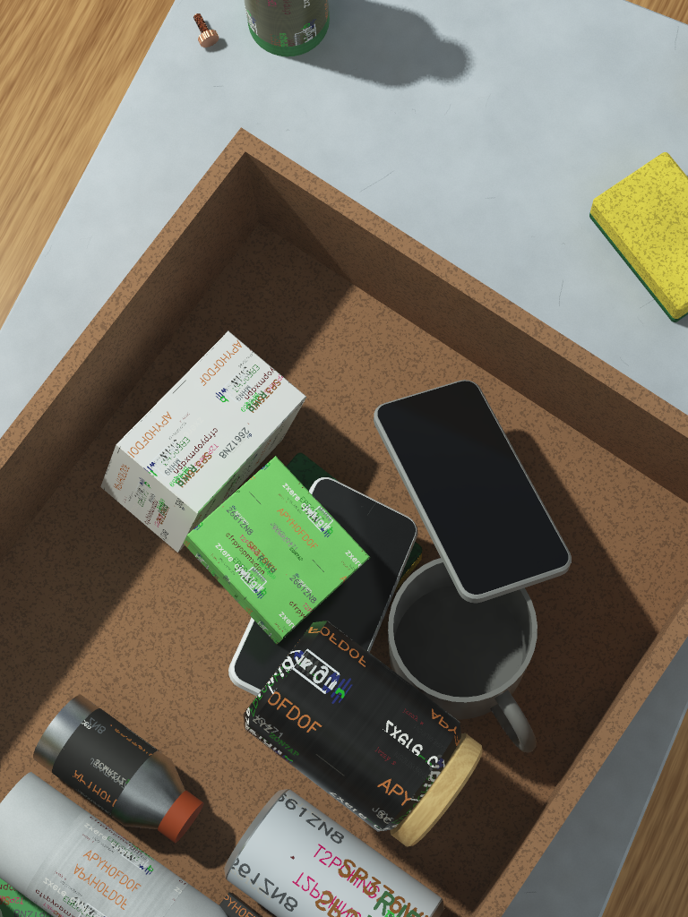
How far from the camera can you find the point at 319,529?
1079 millimetres

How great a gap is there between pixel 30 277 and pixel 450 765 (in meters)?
0.47

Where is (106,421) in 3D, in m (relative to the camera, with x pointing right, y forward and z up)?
(-0.158, 1.203, 0.025)

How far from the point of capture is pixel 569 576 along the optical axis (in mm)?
1171

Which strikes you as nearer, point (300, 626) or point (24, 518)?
point (300, 626)

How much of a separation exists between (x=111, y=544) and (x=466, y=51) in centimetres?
42.6

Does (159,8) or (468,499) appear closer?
(468,499)

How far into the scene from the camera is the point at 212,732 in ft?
3.78

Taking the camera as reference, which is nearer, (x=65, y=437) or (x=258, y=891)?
(x=258, y=891)

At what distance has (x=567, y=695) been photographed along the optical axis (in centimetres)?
115.2

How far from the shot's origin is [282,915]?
107.7 cm

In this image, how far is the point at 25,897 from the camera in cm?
110.1

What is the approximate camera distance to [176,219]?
1116mm

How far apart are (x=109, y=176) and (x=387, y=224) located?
243 millimetres

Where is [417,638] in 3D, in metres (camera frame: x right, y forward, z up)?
(0.047, 1.160, -0.115)

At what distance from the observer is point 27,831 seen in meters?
1.04

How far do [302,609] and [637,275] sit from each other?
34.4 cm
